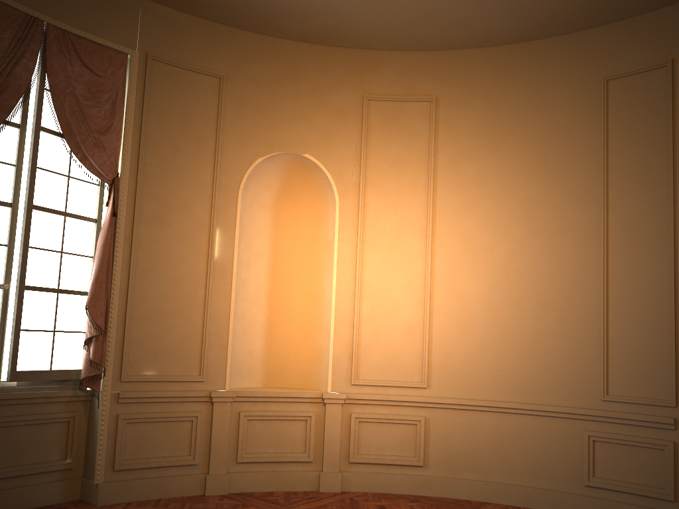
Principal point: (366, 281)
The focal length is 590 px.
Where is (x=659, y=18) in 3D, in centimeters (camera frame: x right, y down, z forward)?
(246, -221, 494)

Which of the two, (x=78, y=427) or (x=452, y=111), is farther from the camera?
(x=452, y=111)

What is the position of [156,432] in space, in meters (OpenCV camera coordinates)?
(-1.77, 1.27, 4.96)

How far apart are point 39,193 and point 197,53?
189cm

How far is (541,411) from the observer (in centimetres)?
513

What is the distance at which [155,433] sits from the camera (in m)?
4.95

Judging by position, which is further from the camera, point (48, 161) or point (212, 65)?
point (212, 65)

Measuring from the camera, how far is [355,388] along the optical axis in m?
5.51

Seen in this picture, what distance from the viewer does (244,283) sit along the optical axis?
18.6 ft

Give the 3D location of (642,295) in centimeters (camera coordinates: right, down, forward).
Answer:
(225, 12, 480)

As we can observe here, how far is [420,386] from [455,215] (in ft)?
5.42

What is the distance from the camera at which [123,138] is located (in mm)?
5010

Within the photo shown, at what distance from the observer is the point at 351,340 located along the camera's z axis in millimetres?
5553

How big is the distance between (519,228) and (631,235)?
0.95 meters

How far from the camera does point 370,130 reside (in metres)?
5.76

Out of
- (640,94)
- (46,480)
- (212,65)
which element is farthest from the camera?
(212,65)

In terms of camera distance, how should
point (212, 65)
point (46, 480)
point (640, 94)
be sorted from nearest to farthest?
1. point (46, 480)
2. point (640, 94)
3. point (212, 65)

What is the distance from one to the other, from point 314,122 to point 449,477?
3.57 meters

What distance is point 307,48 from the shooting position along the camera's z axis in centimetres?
575

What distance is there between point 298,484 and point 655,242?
3.71 metres

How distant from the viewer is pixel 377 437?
5.47 metres

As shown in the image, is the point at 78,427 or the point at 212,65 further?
the point at 212,65

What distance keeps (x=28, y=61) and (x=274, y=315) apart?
296 cm
